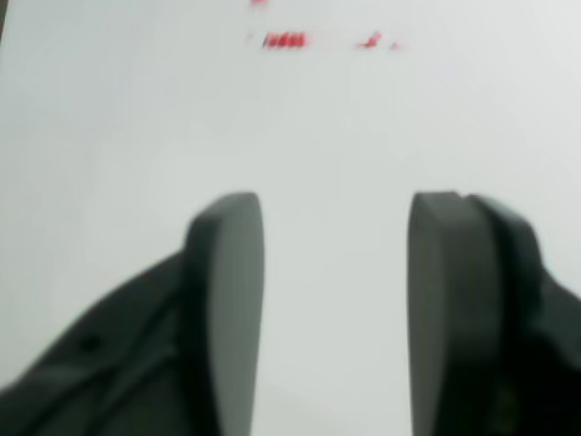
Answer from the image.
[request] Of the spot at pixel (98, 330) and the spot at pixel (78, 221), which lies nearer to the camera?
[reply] spot at pixel (98, 330)
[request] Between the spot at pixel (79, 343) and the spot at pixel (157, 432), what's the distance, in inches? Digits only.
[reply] 0.6
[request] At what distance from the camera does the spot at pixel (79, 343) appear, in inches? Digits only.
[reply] 3.4
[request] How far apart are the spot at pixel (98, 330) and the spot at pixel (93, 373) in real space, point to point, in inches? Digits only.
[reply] 0.4
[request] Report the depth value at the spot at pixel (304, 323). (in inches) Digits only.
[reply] 12.2
